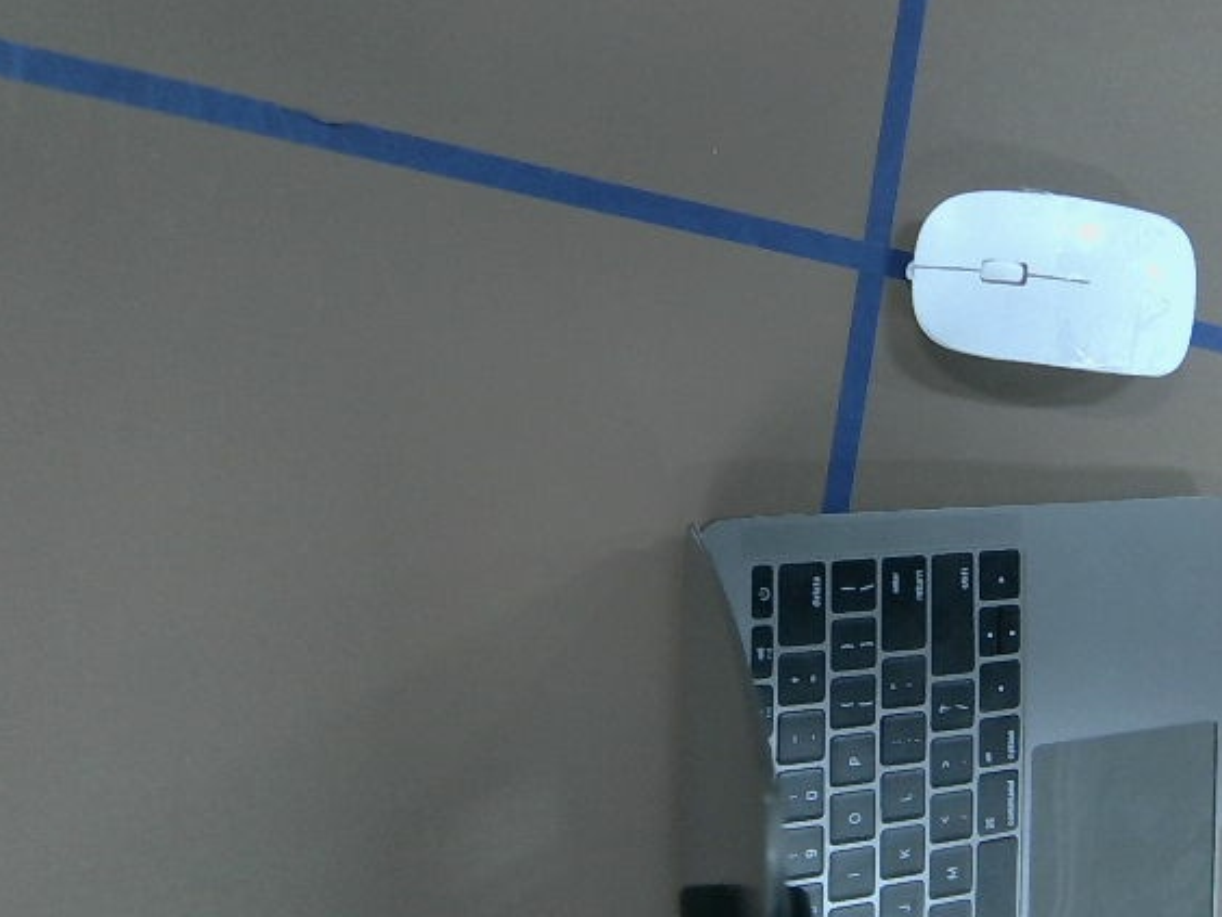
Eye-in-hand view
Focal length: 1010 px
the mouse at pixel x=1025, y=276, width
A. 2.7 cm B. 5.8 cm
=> B.
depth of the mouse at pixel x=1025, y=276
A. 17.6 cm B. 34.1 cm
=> B.
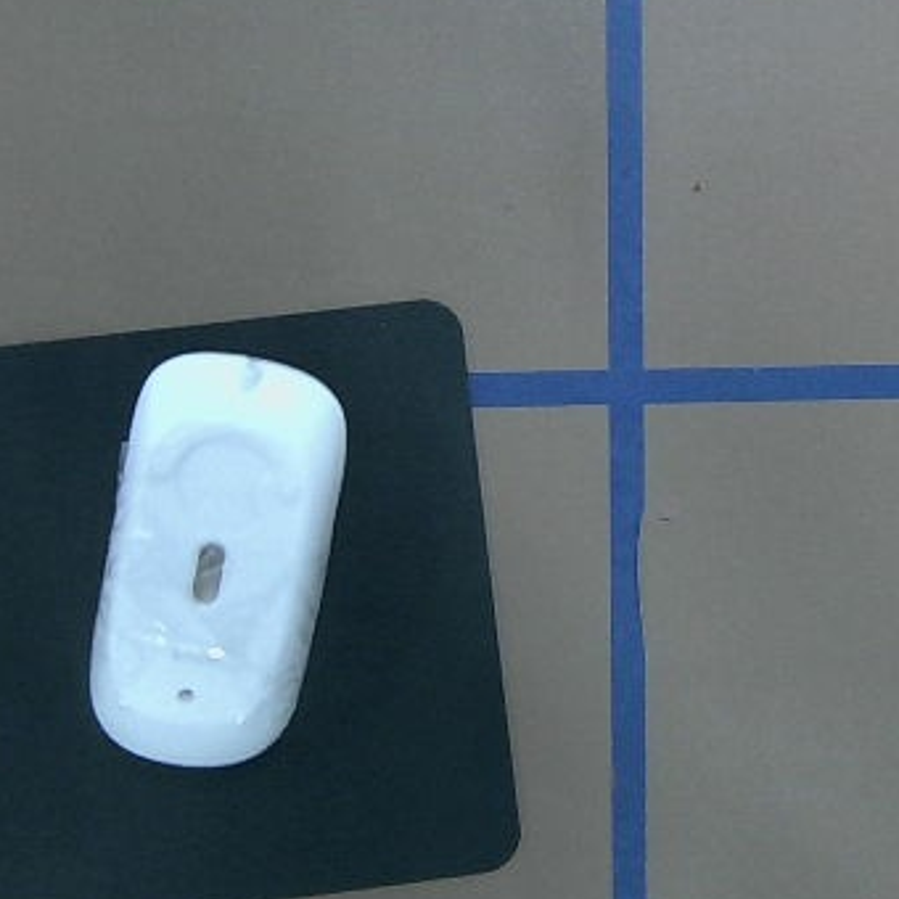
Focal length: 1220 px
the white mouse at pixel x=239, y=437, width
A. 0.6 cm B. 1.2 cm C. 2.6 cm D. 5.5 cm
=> D.
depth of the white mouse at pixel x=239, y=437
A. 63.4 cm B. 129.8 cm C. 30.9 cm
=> C.
